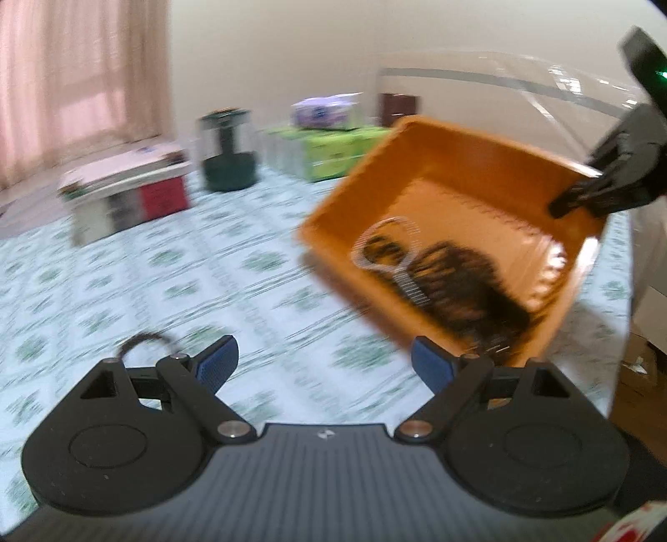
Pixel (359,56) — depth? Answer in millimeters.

1472

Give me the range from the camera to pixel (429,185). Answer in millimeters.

354

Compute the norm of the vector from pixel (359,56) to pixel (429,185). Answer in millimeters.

1560

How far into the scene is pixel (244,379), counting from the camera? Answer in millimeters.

211

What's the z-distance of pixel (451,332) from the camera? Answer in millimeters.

225

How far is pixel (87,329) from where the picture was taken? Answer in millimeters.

239

